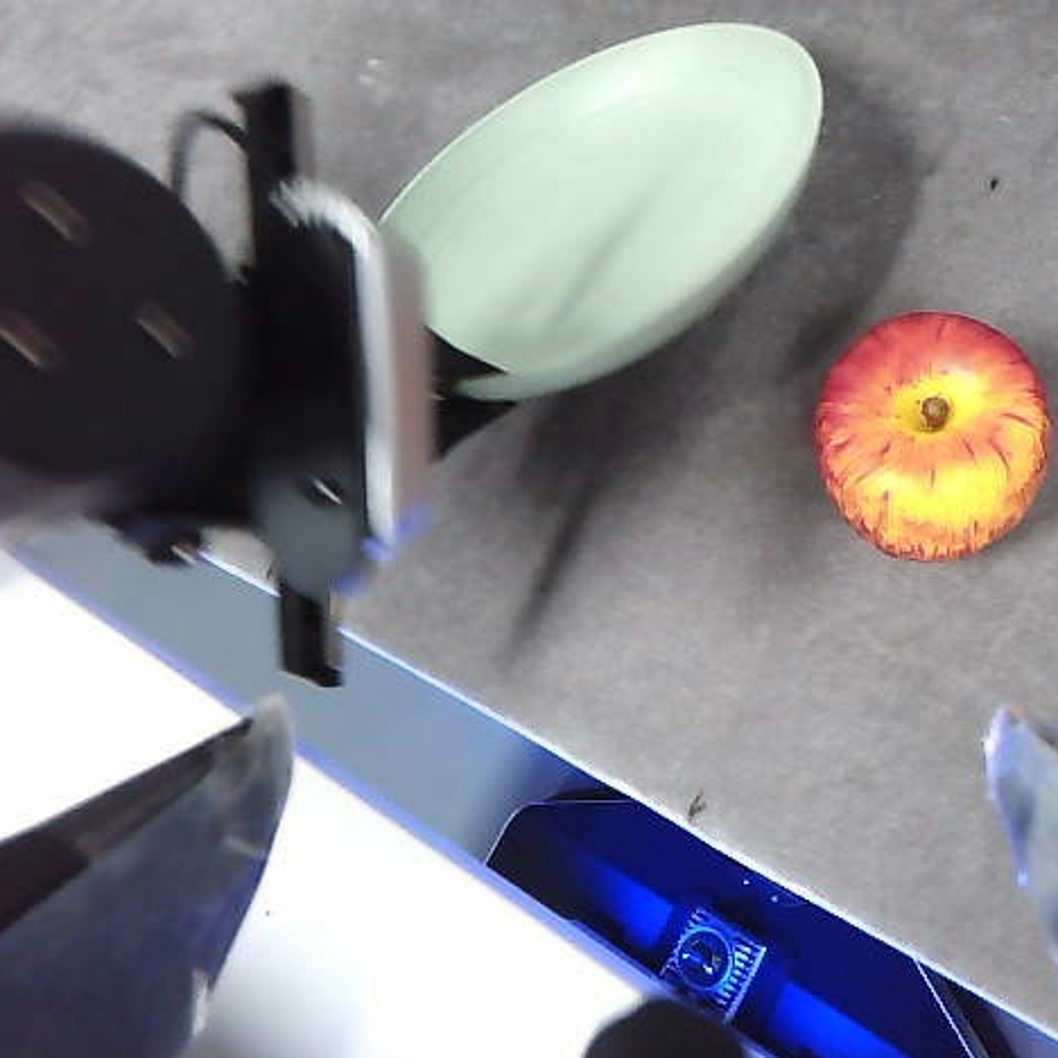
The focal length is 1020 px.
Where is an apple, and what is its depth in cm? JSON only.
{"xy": [930, 437], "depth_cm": 28.9}
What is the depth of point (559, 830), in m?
1.020
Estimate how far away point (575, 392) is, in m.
0.414
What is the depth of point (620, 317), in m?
0.368
